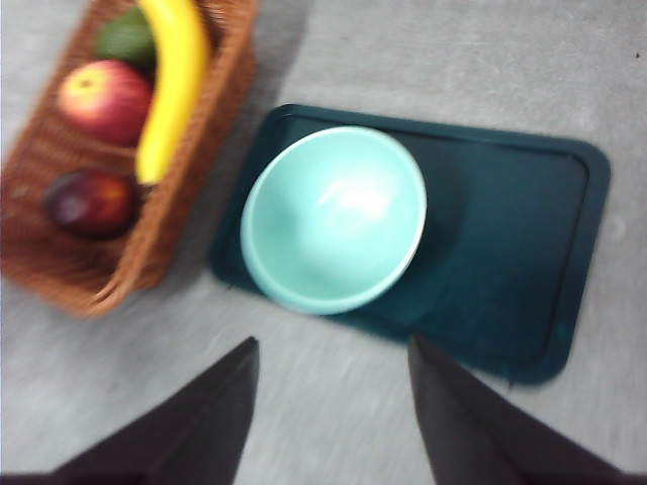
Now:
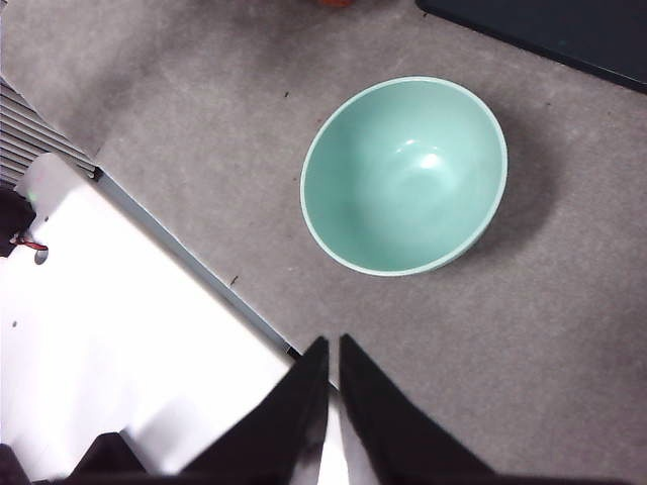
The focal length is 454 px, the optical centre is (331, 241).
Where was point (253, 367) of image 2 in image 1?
out of view
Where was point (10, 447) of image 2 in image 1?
out of view
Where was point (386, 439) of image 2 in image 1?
on the gripper
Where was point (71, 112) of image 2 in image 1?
out of view
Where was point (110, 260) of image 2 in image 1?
out of view
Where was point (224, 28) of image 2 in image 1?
[43, 319]
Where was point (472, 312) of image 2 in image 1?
out of view
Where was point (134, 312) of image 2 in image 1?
out of view
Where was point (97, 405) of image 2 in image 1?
out of view
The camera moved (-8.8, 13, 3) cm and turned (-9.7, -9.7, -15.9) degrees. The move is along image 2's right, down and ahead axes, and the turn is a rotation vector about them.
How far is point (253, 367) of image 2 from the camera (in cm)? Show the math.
Match in image 1: out of view, so can't triangulate
Depth by eye ≈ 31.9 cm
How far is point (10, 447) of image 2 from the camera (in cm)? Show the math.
Match in image 1: out of view, so can't triangulate
Depth by eye ≈ 39.3 cm
